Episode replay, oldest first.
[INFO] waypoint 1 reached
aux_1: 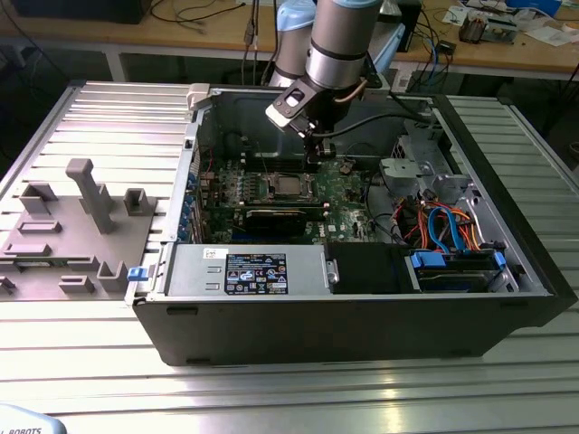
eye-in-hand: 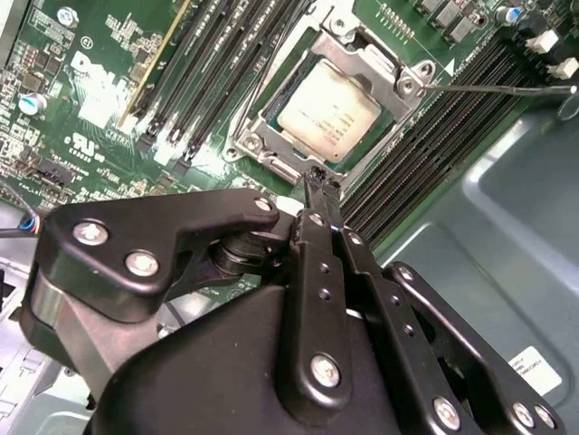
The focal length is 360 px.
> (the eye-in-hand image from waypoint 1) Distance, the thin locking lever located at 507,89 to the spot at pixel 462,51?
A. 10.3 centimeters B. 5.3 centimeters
B. 5.3 centimeters
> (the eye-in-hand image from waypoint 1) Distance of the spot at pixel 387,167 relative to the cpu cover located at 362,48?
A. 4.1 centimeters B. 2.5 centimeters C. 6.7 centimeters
C. 6.7 centimeters
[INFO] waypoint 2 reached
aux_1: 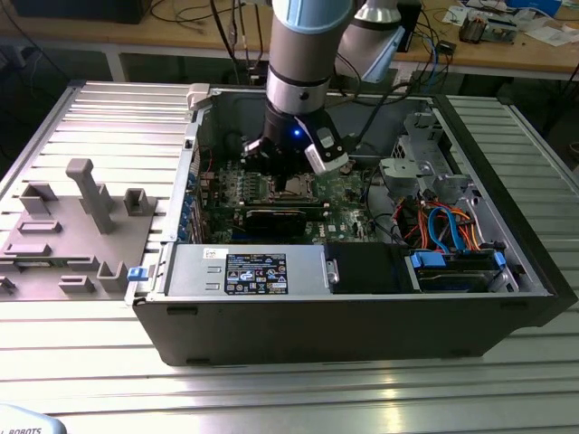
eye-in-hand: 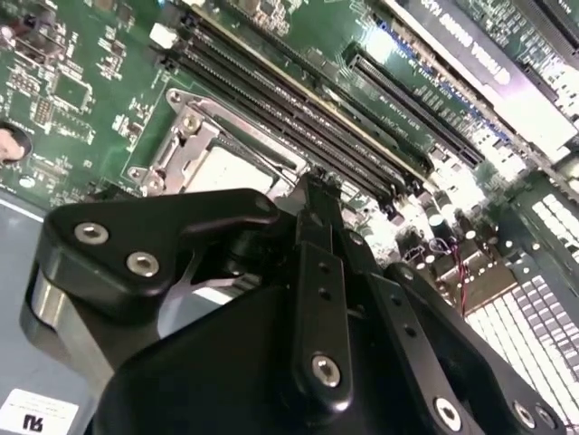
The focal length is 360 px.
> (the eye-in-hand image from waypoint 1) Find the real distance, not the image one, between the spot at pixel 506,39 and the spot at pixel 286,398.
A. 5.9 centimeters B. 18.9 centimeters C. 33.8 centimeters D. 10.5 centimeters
B. 18.9 centimeters
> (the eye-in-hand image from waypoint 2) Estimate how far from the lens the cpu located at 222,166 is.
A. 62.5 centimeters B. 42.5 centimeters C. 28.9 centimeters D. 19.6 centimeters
D. 19.6 centimeters
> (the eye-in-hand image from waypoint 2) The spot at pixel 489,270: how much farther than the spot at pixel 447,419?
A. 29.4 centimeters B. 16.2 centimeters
B. 16.2 centimeters
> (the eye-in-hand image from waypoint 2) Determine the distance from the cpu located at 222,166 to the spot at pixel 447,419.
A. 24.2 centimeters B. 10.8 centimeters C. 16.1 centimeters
C. 16.1 centimeters
